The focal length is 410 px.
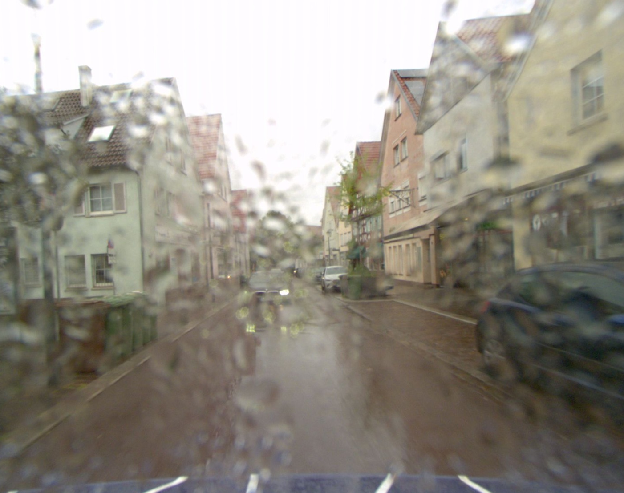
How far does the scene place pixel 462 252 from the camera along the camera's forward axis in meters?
21.6

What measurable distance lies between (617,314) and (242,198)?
46.1 m

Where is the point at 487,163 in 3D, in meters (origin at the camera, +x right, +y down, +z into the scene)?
(5.76, -2.76, 15.03)

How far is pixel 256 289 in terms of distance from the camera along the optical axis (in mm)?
15768

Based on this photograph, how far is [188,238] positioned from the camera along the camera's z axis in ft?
71.6

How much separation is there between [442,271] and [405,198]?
640cm

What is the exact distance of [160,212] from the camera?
1778cm

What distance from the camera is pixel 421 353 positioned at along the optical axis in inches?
307

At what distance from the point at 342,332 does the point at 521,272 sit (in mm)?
6315

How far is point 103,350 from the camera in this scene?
5.96 m

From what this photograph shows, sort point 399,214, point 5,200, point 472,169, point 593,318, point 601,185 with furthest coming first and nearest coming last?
point 399,214
point 472,169
point 601,185
point 5,200
point 593,318

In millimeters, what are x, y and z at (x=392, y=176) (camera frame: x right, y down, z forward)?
(4982, -4499, 28076)

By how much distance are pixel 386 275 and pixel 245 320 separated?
63.1 feet

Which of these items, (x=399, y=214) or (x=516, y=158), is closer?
(x=516, y=158)

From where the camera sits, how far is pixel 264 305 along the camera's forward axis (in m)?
14.7

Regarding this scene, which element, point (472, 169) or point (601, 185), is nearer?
point (601, 185)

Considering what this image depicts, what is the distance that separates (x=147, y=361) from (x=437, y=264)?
671 inches

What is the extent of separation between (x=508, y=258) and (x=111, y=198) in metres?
15.7

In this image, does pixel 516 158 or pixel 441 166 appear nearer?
pixel 516 158

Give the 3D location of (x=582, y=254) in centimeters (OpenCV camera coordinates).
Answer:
(635, 24, 1080)

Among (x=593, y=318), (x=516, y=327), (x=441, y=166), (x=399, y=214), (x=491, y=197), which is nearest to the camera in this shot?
(x=593, y=318)

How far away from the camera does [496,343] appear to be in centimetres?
542

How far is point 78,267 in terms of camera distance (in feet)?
54.5
